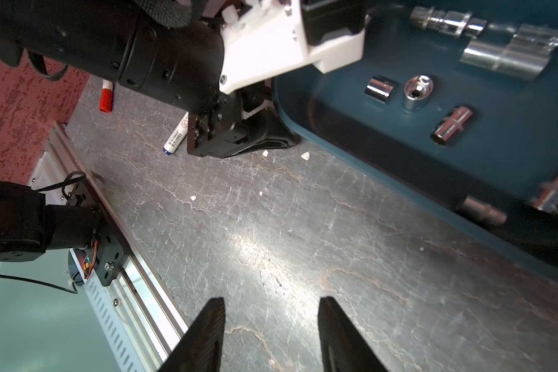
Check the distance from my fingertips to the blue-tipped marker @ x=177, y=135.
Distance from the fingertips to the blue-tipped marker @ x=177, y=135: 276 mm.
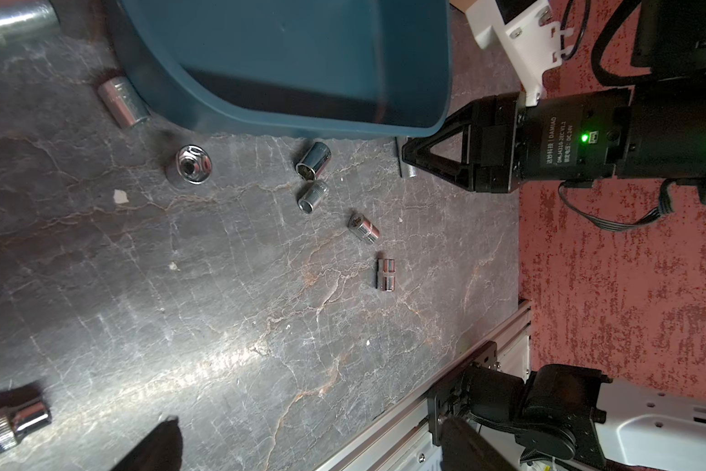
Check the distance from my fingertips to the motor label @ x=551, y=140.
Distance from the fingertips to the motor label @ x=551, y=140: 251 mm.
